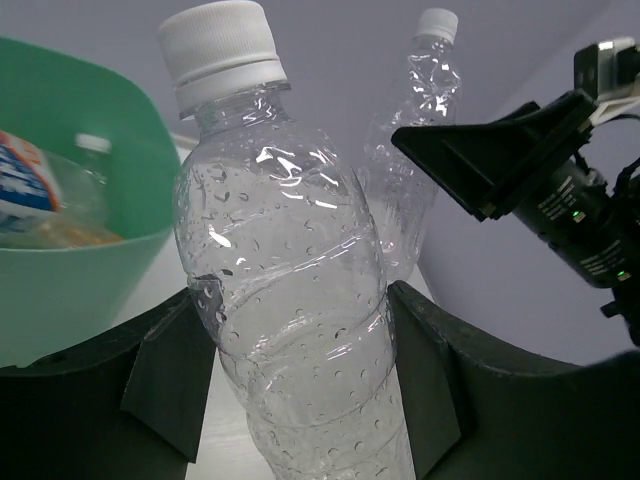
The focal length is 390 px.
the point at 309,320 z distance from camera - 5 inches
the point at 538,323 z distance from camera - 32 inches
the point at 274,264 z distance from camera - 4 inches
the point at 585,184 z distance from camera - 11 inches
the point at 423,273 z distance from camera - 42 inches
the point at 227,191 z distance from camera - 4 inches
